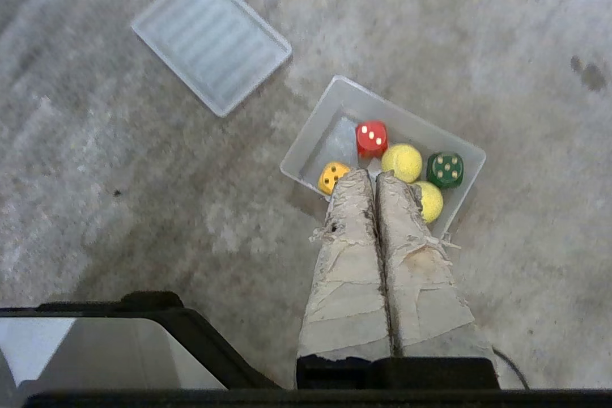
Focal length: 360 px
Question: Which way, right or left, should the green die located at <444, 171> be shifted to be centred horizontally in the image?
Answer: Left

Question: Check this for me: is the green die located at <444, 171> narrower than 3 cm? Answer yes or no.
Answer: No

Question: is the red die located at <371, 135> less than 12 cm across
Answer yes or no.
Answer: Yes

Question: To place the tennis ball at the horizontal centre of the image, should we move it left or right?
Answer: Left

